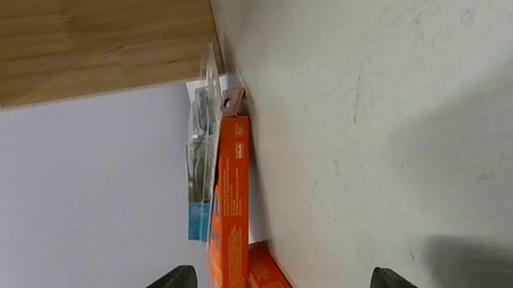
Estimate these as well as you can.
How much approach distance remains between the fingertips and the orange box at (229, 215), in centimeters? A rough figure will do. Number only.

16

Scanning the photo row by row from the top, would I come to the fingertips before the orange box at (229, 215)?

no

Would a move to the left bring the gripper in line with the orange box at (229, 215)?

yes

